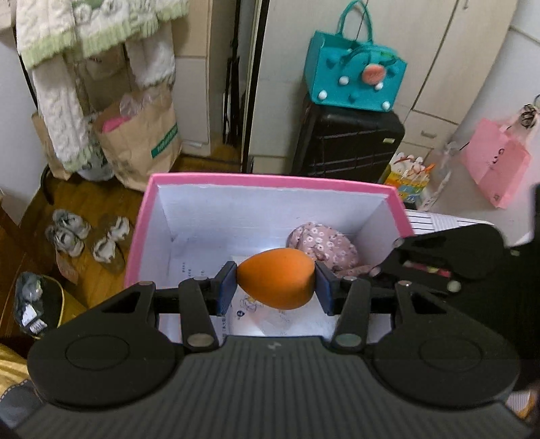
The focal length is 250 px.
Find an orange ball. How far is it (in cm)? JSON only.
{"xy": [278, 278], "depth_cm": 13.3}
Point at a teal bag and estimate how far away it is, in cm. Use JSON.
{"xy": [349, 73], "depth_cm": 61.7}
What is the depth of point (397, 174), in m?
1.066
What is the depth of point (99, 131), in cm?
68.5
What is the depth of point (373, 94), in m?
0.675
